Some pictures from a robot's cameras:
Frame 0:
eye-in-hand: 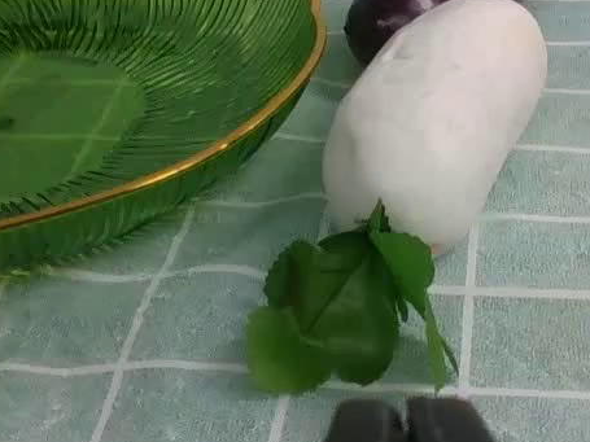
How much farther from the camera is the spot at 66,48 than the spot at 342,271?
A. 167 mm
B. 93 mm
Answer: A.
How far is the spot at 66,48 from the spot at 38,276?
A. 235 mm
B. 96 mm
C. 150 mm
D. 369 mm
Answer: C.
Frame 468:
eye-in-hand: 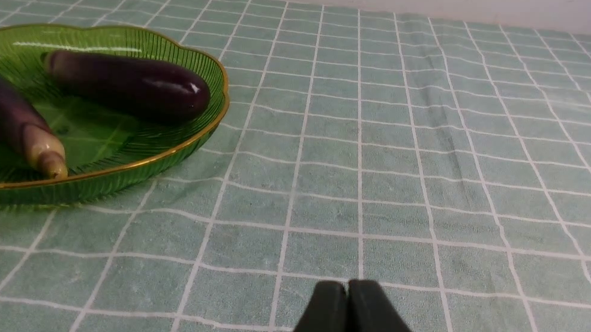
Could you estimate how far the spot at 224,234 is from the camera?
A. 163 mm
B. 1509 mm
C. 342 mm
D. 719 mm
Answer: C.
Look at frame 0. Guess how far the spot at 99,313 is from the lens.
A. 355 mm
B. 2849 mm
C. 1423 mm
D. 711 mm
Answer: A.
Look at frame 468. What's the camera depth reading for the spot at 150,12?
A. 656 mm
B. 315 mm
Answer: A.
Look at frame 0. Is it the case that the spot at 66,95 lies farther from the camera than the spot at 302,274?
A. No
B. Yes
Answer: B.
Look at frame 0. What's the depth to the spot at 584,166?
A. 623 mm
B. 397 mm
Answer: B.
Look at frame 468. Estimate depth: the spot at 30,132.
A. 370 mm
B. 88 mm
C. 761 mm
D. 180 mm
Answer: A.
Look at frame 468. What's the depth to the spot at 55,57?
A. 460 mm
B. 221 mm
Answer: A.
